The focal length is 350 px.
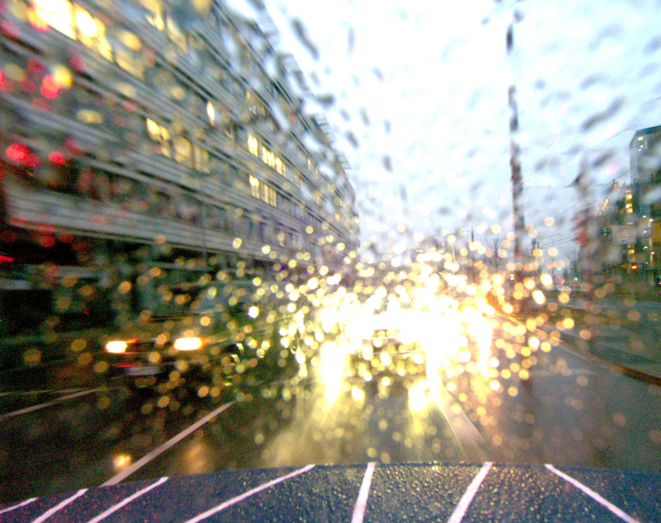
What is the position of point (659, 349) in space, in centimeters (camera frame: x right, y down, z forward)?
(754, 200, 693)

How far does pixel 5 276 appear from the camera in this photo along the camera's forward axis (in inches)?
432

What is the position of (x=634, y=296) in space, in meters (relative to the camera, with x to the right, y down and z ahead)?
(23.44, 2.63, 23.85)

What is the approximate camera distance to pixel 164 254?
67.6 ft

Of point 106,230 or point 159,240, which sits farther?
point 159,240

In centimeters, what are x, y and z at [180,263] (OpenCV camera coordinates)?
(-866, 22, 2172)

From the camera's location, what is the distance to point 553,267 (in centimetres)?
5165

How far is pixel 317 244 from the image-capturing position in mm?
41541

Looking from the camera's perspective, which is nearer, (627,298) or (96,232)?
(96,232)

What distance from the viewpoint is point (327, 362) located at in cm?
822

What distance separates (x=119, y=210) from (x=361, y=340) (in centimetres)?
1425

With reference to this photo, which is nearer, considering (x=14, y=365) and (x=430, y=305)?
(x=14, y=365)

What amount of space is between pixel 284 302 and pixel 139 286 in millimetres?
12573

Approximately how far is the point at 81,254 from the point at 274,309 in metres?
13.9

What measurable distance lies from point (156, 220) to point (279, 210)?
1355cm

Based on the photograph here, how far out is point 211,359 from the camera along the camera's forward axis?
5.56 m

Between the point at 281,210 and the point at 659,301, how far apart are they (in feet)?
96.1

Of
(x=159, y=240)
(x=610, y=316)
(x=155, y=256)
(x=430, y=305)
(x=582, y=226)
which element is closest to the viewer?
(x=582, y=226)

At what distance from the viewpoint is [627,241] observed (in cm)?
3416

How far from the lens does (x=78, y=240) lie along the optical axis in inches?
628

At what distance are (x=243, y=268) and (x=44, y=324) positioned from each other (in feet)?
43.1

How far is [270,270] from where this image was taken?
97.7 feet

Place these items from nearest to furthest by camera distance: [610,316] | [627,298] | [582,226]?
[582,226] < [610,316] < [627,298]
